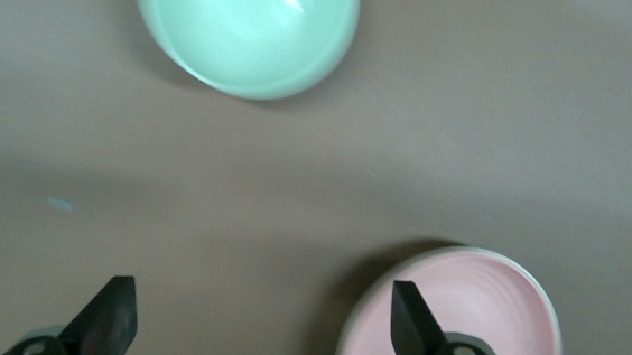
How much more must the gripper move forward for its fingers to be level with the pink plate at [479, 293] in inches? Leave out the unit.
7.4
Which way, and how far, should the hand shift sideways to be centered on the pink plate in inches? Leave out the unit. Positive means right.
6.5
